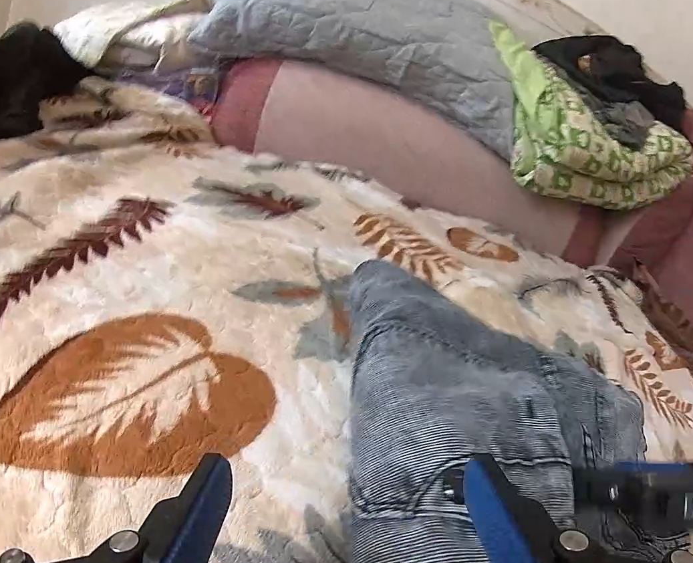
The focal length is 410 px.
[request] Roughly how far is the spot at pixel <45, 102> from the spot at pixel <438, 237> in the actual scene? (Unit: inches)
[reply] 27.8 inches
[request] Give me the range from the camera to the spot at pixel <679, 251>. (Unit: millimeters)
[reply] 704 millimeters
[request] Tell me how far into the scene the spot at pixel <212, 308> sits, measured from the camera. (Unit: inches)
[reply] 10.0 inches
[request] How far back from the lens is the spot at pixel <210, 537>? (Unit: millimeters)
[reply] 78 millimeters
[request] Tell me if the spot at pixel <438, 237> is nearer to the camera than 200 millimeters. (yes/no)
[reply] no
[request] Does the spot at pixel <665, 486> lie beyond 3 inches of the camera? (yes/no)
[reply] yes
